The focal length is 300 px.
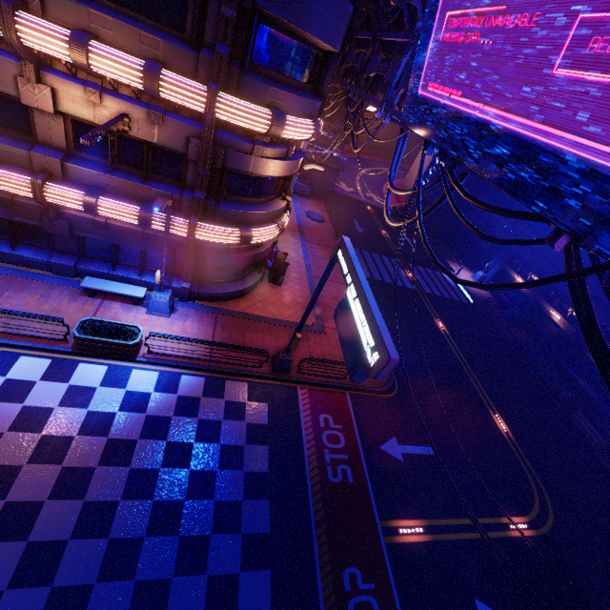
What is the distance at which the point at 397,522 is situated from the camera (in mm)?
11422

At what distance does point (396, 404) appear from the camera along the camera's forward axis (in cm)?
1577

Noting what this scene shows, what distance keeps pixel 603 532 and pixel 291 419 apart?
632 inches

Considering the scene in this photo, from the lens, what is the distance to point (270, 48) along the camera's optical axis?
33.6 feet

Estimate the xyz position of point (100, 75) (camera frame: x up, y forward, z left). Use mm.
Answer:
(7163, 9531, 6389)

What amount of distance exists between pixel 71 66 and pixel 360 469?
56.1 ft

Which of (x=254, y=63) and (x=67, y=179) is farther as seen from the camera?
(x=67, y=179)

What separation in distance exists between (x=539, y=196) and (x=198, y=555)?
11925 millimetres

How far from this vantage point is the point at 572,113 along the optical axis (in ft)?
14.6

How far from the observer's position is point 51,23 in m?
8.36

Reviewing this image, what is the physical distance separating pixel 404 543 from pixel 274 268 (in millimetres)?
14272

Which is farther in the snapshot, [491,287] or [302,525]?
[302,525]

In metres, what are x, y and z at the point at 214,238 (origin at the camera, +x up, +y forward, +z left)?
(2.80, 12.89, 3.81)

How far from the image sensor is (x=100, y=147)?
11.4 m

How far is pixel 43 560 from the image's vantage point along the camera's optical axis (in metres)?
7.63

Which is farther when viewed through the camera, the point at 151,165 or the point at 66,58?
the point at 151,165

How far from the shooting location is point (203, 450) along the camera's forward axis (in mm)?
10844

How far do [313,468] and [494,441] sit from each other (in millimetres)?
10880

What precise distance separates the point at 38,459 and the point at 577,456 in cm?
2586

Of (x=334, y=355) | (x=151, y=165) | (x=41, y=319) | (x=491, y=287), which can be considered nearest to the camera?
(x=491, y=287)

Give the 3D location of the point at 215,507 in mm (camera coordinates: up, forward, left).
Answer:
(-6464, 9734, 2844)

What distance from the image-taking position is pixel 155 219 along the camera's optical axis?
11.9 m

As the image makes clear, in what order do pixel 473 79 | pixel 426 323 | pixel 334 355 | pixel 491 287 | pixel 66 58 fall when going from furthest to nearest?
pixel 426 323
pixel 334 355
pixel 66 58
pixel 473 79
pixel 491 287
